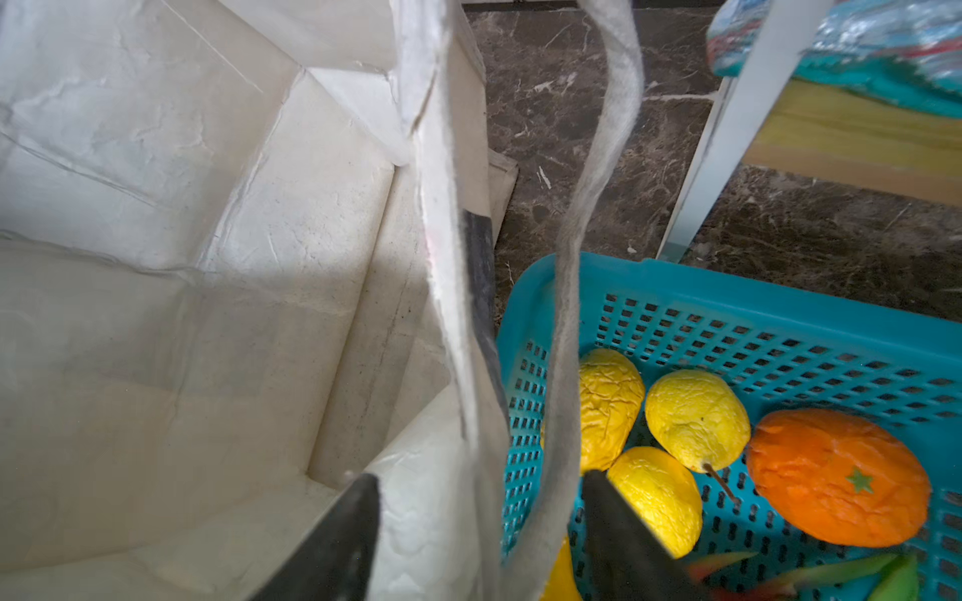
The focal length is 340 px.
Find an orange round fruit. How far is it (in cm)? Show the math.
Pixel: (836, 474)
Endpoints: (822, 539), (854, 416)
Apparent size = sqrt((854 - 822)**2 + (539 - 416)**2) = 127 px
Real size ~ 6.3 cm
Distance = focal length * real size / apparent size = 340 * 6.3 / 127 = 16.9 cm
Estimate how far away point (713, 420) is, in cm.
19.1
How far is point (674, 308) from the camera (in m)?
0.177
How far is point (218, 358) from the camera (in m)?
0.256
